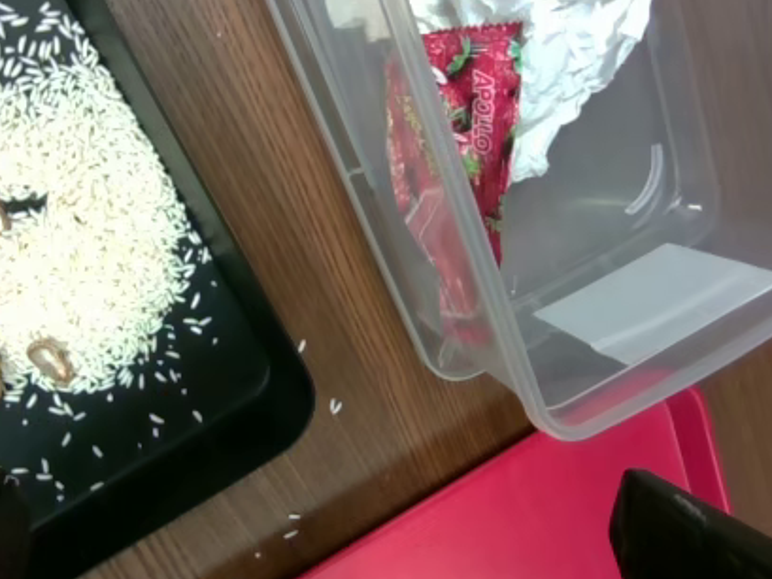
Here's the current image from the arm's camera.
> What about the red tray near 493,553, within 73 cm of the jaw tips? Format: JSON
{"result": true}
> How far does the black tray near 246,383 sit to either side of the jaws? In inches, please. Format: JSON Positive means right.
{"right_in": -1.4}
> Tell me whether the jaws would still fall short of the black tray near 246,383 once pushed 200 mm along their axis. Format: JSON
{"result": false}
